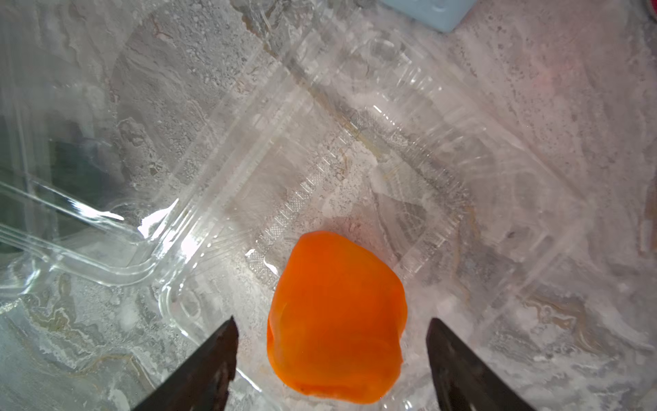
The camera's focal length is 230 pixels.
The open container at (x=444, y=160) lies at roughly 153 millimetres from the camera.
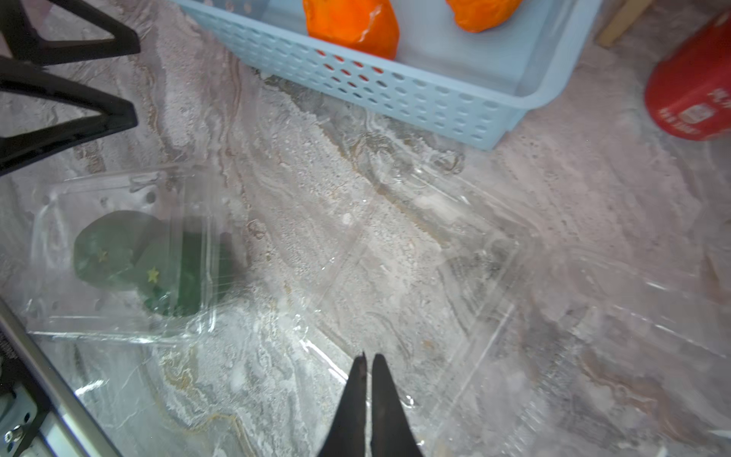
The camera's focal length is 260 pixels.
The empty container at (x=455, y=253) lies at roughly 209 millimetres from the camera.
